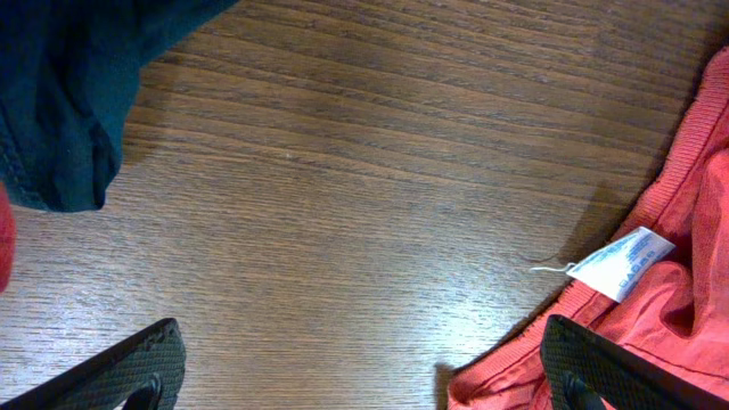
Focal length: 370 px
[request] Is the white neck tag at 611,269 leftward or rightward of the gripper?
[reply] right
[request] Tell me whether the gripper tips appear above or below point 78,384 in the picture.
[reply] above
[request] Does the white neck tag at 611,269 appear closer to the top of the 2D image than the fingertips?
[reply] yes
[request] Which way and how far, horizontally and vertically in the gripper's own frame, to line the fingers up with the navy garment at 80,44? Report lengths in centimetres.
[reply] left by 6.7 centimetres, up by 6.8 centimetres
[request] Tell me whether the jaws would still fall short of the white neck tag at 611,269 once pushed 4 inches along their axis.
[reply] no
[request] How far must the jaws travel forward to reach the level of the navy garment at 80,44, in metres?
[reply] ~0.024 metres
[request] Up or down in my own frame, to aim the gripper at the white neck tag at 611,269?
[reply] down
